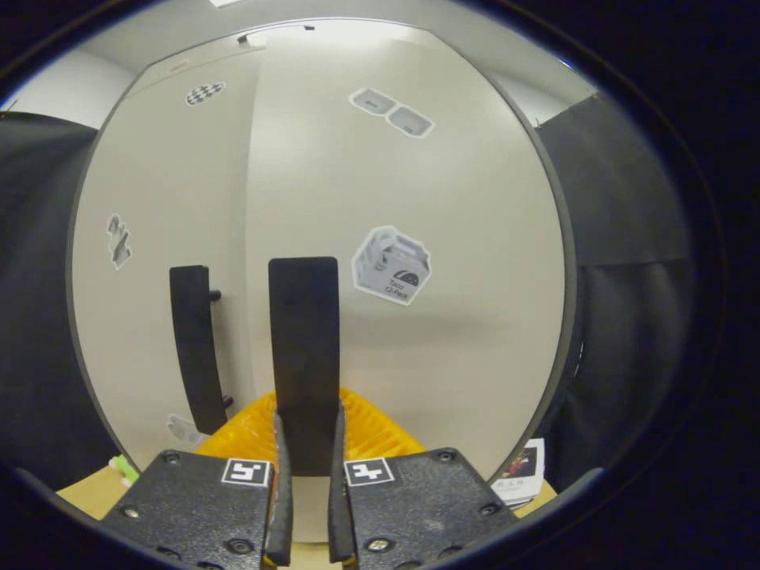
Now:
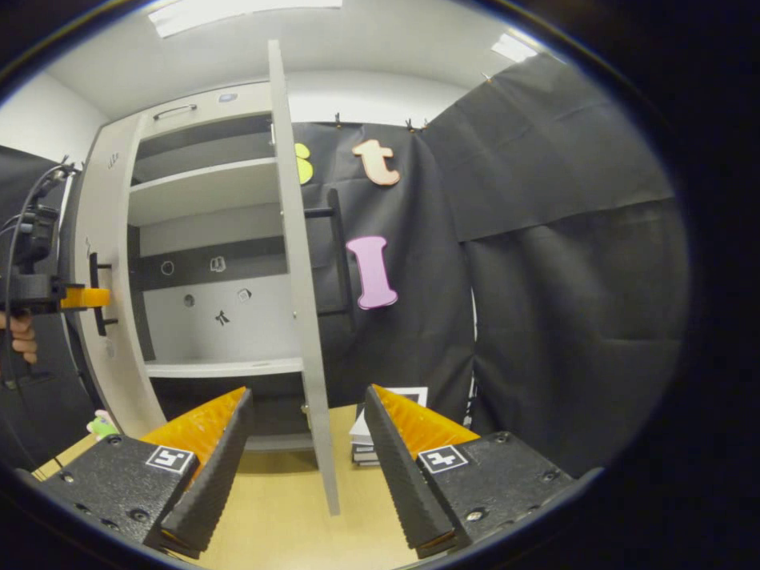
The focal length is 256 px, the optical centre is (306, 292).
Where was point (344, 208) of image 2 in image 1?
hidden
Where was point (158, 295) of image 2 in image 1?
hidden
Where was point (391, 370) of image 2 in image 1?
hidden
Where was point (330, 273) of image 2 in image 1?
hidden
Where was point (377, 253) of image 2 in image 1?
hidden
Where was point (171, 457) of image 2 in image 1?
on the gripper
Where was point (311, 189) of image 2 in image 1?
hidden
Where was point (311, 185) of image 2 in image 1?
hidden
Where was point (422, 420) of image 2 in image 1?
on the gripper
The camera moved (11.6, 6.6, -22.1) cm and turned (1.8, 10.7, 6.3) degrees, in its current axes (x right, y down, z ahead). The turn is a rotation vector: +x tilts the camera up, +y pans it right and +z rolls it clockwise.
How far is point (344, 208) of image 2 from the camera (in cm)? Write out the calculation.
In image 1: hidden, so can't triangulate
Estimated depth ≈ 97.2 cm
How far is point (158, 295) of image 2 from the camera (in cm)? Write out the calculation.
In image 1: hidden, so can't triangulate
Estimated depth ≈ 73.9 cm
